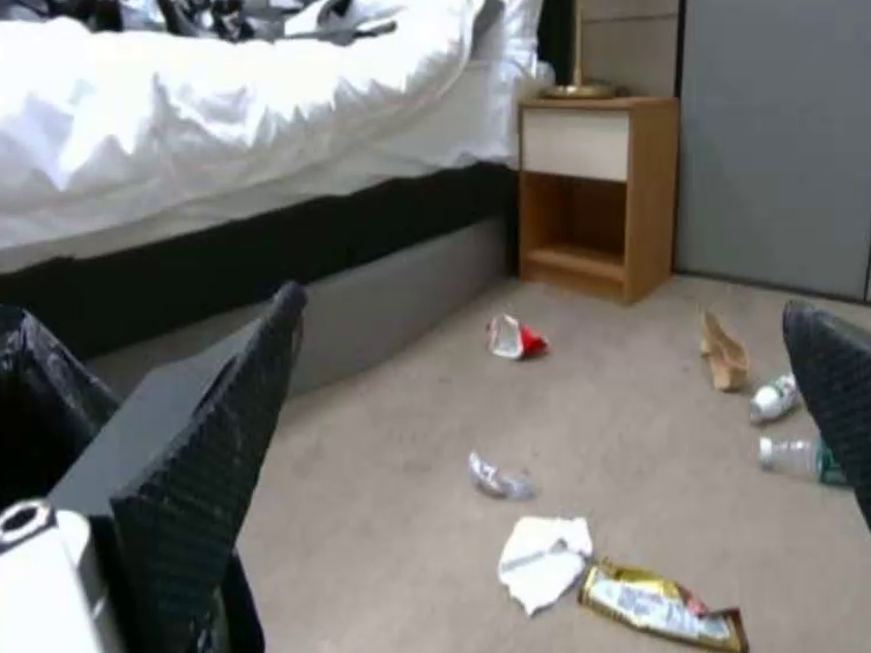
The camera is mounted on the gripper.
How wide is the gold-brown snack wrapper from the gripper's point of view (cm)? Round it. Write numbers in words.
six centimetres

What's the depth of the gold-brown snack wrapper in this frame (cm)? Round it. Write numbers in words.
sixty-eight centimetres

